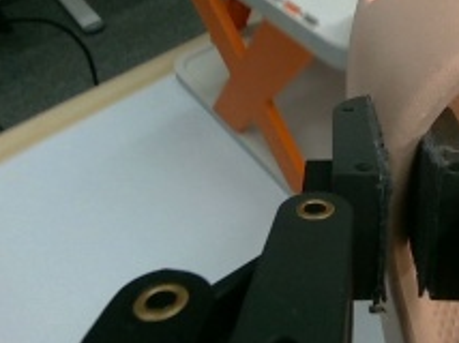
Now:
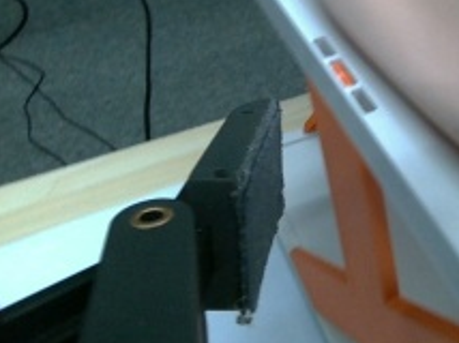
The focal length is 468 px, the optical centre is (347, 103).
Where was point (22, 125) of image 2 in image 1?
out of view
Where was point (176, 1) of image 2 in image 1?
[111, 34]
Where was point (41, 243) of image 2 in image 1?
[38, 150]
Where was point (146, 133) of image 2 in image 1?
hidden
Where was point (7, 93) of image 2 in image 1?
out of view
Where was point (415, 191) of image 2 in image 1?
out of view
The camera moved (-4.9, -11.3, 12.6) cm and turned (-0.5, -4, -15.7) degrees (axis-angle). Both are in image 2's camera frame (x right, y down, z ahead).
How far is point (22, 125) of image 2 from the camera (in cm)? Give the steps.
Match in image 1: out of view, so can't triangulate
Estimated depth ≈ 110.9 cm
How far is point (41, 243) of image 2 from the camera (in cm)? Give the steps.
Match in image 1: (38, 150)
Lens distortion: small
With the camera's turn undone = (38, 150) rotated by (0.5, 4, 15.7) degrees = (82, 67)
Parallax in y = 67 - 243 = -176 px
Pixels from centre = 67 - 103 = -36 px
Depth = (focal length · move down - pixels from centre · move ahead) / parallax = (468 · (-11.3) - (-36) · 12.6) / (-176) = (-5288.4 - (-453.6)) / (-176) = -4834.8 / (-176) = 27.5 cm
